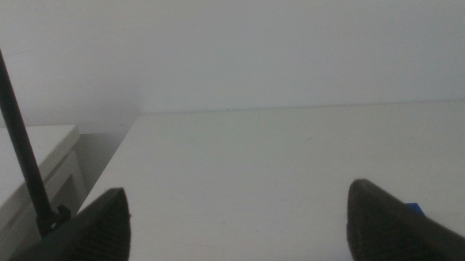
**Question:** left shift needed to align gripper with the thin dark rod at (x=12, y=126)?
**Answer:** Yep.

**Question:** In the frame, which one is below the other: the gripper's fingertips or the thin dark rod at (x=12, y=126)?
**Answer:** The gripper's fingertips.

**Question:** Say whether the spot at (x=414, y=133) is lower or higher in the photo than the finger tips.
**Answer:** Higher.

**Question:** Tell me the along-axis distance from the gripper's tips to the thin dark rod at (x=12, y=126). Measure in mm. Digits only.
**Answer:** 298

